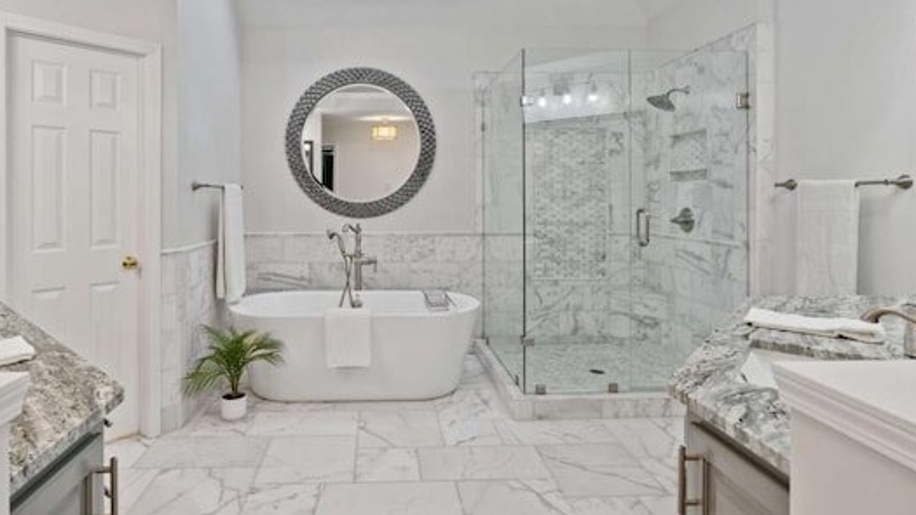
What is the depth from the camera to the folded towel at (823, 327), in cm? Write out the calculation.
Opposite edges: (744, 315), (885, 333)
Physical size parallel to the image plane ~ 37.9 cm
Size in the image = sqrt((885 - 744)**2 + (333 - 315)**2) = 142 px
Focal length ~ 540 px
Distance from the camera = focal length * physical size / size in the image = 540 * 37.9 / 142 = 144.1 cm
